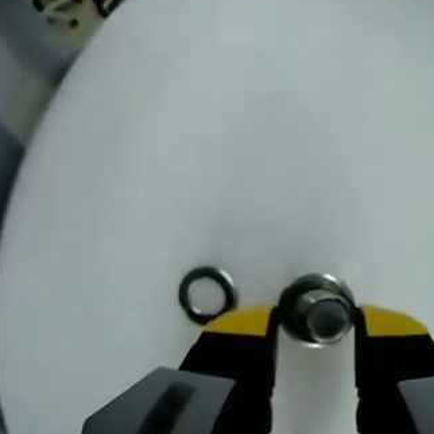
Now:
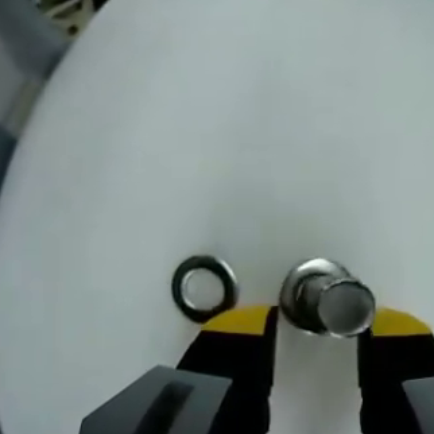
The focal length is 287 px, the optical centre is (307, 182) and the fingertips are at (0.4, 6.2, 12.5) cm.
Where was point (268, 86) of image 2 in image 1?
[269, 108]
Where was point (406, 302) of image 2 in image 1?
[401, 304]
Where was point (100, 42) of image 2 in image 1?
[107, 53]
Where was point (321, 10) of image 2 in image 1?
[320, 33]
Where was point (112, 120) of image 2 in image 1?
[121, 135]
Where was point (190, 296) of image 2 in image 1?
[195, 302]
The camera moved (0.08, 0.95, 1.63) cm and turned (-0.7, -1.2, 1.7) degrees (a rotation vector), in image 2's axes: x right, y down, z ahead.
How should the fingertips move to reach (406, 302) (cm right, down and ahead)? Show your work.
In image 1: (401, 304)
Lens distortion: too large to triangulate
Estimated depth ≈ 13.4 cm
Right of the camera ≈ 5.2 cm
Down from the camera ≈ 6.3 cm
Offset = (right, down, depth) − fingertips = (5.2, 6.3, 13.4) − (0.4, 6.2, 12.5) = (4.8, 0.1, 0.9) cm
Between the fingers? maybe
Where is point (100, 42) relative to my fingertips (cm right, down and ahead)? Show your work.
In image 1: (107, 53)
Lens distortion: too large to triangulate
Estimated depth ≈ 17.9 cm
Right of the camera ≈ -18.1 cm
Down from the camera ≈ -12.2 cm
Offset = (right, down, depth) − fingertips = (-18.1, -12.2, 17.9) − (0.4, 6.2, 12.5) = (-18.5, -18.4, 5.4) cm
Between the fingers? no
